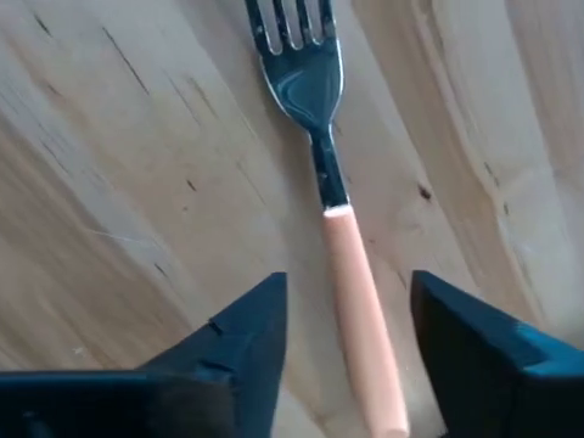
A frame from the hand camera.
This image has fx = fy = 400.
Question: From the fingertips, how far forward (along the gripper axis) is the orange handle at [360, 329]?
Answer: ~3.4 centimeters.

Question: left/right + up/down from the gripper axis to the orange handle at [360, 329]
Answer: Right by 0.7 centimeters / down by 3.8 centimeters.

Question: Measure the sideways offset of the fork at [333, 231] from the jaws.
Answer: Left by 0.4 centimeters.

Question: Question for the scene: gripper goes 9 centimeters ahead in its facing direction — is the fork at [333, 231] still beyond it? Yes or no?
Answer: No.

